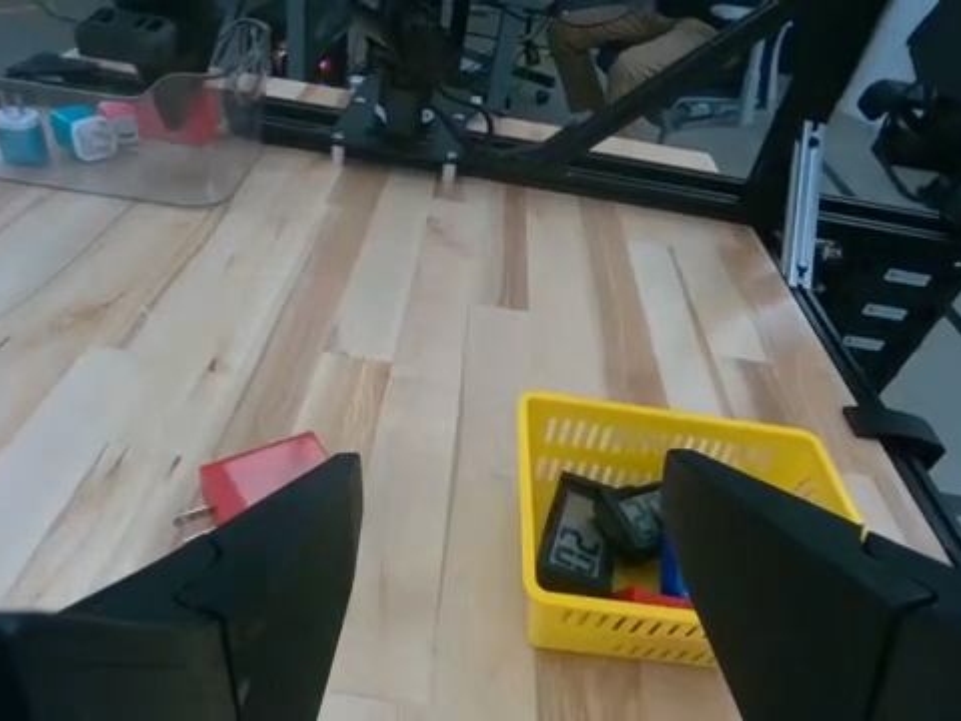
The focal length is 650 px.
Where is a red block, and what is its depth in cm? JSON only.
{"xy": [247, 477], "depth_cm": 29.2}
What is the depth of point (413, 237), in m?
0.535
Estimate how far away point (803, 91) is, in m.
0.578
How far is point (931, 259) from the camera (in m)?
0.663
